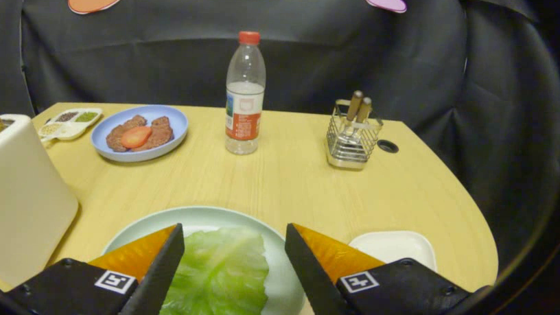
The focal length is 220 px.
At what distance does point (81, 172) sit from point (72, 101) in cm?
57.6

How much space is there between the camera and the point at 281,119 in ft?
1.835

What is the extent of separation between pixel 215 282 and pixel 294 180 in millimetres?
226

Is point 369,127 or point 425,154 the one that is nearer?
point 369,127

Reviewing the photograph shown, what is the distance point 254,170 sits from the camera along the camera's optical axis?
0.363 meters

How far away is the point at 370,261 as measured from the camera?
102 mm

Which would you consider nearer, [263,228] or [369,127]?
[263,228]

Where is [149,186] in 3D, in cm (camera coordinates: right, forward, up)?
(-18.9, 28.3, -5.4)

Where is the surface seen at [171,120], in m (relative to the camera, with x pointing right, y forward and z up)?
(-0.237, 0.436, 0.090)

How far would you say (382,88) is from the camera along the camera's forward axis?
0.703 m

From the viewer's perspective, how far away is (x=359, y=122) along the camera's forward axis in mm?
335

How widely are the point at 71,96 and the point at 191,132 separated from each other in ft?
2.007

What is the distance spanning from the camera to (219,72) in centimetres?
59.8

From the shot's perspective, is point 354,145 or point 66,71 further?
point 66,71

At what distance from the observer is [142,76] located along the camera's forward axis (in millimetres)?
552

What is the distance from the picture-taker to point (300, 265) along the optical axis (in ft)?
0.412

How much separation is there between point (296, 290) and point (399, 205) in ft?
0.773
